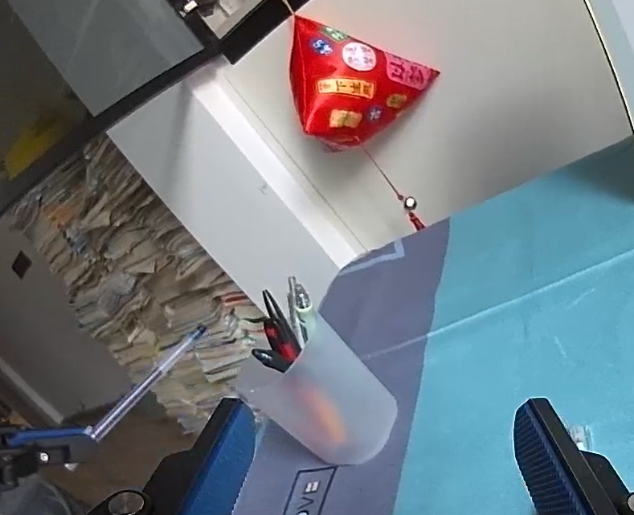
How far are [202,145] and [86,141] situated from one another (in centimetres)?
25.5

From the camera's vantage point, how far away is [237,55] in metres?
0.75

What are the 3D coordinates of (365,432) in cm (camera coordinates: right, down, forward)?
(3.1, 11.9, 32.1)

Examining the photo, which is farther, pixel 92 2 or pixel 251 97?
pixel 251 97

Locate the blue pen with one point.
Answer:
[148, 383]

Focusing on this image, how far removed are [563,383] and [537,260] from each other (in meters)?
0.13

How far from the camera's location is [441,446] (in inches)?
11.33

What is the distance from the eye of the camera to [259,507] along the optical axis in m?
0.36

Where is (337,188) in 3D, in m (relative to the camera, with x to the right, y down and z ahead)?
(0.032, -0.115, 0.823)

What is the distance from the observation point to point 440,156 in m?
0.72

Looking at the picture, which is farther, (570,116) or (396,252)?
(570,116)

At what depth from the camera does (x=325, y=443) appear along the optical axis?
1.059ft

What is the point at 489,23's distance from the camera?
569 mm

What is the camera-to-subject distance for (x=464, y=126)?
672mm

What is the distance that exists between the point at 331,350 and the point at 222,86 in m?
0.59

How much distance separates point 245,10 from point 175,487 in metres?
0.76

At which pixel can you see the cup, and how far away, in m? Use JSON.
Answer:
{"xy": [321, 411], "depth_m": 0.309}

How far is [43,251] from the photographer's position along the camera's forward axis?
55.33 inches

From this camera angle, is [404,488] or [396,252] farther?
[396,252]
